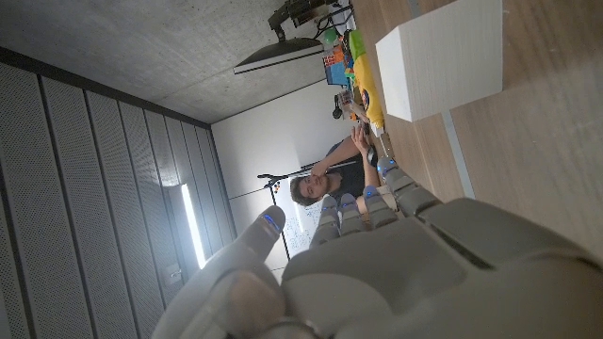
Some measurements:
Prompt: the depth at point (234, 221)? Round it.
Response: 256 centimeters

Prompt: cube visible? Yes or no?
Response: yes

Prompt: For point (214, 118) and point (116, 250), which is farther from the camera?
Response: point (214, 118)

